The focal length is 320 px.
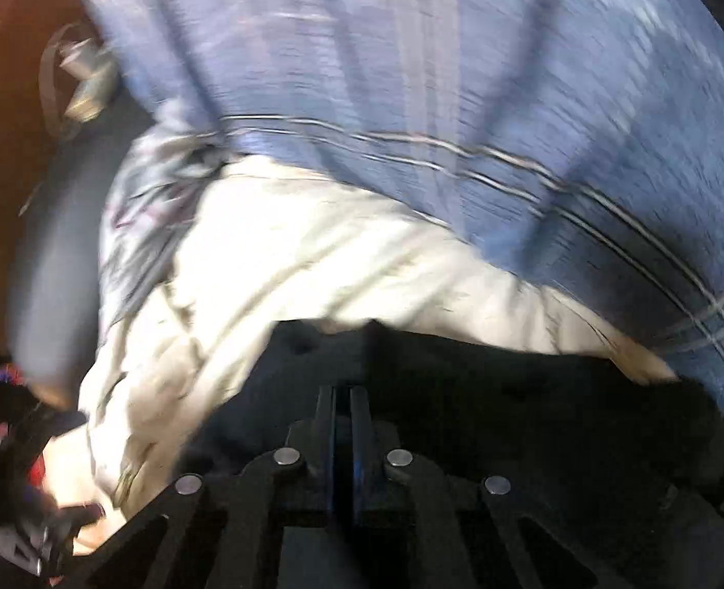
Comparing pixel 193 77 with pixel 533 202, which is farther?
pixel 193 77

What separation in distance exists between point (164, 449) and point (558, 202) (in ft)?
1.16

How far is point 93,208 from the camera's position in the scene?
0.29 meters

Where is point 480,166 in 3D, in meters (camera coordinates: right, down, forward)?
(0.052, -0.056, 0.124)

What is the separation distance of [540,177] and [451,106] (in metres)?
0.04

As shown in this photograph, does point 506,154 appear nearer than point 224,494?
No

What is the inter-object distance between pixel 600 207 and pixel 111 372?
1.444 ft

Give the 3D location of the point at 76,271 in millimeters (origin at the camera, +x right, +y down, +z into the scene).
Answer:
(-377, -39, 297)

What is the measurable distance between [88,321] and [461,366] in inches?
16.87

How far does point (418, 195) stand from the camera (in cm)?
17.7

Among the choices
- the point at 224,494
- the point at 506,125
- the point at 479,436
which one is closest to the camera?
the point at 224,494

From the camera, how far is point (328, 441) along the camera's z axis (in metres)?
0.08

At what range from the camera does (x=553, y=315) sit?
0.19 meters

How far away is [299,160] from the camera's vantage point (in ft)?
0.76

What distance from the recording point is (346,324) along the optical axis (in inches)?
8.69

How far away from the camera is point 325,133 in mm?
179

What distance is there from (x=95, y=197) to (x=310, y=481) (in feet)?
1.44

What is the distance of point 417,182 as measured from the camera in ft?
0.54

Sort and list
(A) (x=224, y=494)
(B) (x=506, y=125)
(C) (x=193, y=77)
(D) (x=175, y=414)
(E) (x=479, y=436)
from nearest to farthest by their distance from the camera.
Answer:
(A) (x=224, y=494) → (B) (x=506, y=125) → (E) (x=479, y=436) → (C) (x=193, y=77) → (D) (x=175, y=414)

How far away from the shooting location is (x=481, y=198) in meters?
0.14

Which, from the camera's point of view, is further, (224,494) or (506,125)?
(506,125)

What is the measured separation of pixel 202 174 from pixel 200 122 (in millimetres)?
60

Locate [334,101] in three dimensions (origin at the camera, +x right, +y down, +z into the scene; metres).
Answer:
(-0.013, -0.104, 0.149)
